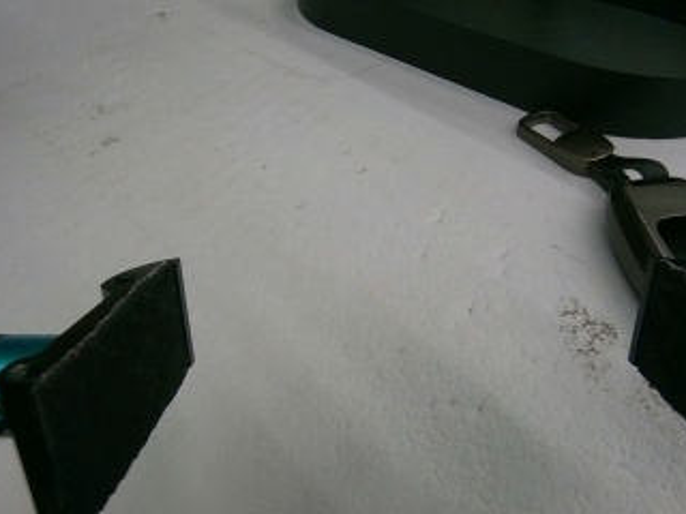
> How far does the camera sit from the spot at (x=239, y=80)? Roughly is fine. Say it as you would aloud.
twenty-six centimetres
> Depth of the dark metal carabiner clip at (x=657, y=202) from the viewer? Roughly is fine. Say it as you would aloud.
fifteen centimetres
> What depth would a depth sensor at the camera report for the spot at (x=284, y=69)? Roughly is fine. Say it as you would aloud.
twenty-six centimetres
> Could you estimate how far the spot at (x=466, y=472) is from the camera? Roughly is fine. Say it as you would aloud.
twelve centimetres
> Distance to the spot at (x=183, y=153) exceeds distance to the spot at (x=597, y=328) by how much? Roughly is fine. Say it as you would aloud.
seven centimetres
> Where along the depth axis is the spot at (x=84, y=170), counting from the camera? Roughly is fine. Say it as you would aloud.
twenty-two centimetres
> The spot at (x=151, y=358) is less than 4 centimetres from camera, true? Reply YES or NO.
NO
